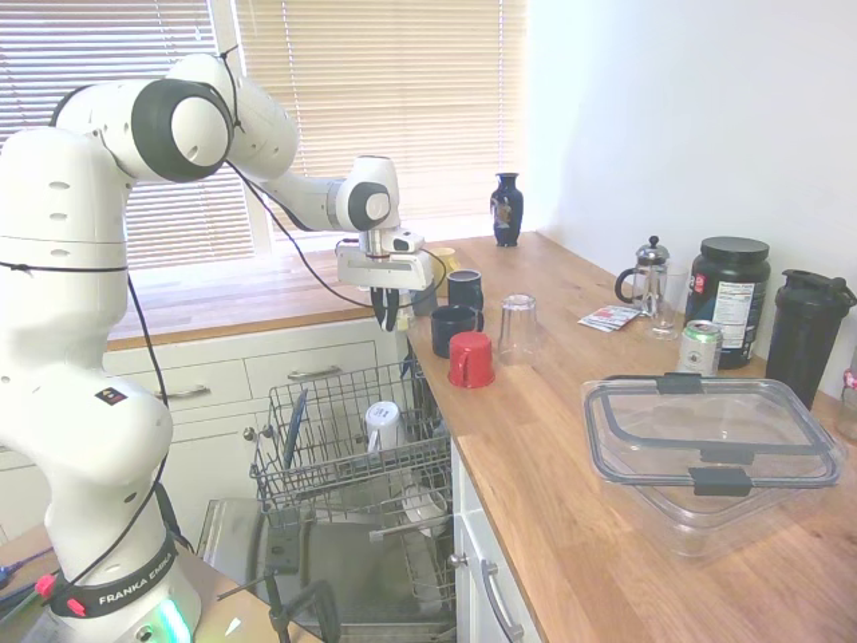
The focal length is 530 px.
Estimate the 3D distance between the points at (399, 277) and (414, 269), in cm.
3.8
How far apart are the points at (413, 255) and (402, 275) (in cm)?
5.3
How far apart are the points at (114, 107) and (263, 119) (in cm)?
18.2
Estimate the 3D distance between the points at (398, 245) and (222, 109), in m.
0.47
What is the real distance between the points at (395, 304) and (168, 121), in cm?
62.4
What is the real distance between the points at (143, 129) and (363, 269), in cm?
57.3
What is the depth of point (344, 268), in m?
1.08
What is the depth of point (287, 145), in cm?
72.3
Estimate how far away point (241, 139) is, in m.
0.67
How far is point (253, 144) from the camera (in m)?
0.69
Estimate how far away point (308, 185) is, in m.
0.94
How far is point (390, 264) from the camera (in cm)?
104.3
